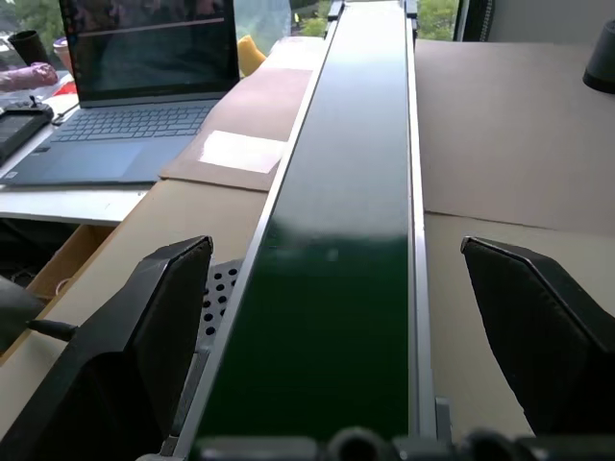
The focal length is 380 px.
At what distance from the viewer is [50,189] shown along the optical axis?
430mm

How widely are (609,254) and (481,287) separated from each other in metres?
0.187

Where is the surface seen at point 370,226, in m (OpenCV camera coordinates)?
(0.031, -0.002, 0.186)

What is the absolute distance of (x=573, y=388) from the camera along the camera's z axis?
63 millimetres

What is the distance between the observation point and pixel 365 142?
228mm

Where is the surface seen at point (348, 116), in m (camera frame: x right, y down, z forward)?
(0.028, -0.076, 0.250)

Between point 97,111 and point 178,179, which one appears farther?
point 97,111

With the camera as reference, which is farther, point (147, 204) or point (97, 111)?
point (97, 111)

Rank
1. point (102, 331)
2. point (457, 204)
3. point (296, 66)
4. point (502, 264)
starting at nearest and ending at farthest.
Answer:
point (102, 331) → point (502, 264) → point (457, 204) → point (296, 66)

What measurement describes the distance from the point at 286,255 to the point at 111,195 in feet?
1.012

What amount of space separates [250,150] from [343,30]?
0.148 meters

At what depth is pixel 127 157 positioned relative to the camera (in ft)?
1.502

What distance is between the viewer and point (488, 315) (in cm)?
9.0

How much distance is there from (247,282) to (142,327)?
0.111 metres

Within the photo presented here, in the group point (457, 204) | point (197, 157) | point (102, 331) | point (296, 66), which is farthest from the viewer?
point (296, 66)

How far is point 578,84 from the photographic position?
0.362 m

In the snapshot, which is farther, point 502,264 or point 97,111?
point 97,111

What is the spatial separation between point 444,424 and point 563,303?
80 mm

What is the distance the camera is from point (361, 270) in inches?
6.64

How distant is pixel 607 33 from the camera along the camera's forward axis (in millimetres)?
363

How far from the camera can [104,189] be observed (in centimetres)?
41.8

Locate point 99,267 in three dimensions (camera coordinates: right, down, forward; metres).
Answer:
(-0.144, 0.026, 0.262)

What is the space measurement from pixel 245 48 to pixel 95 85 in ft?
0.878
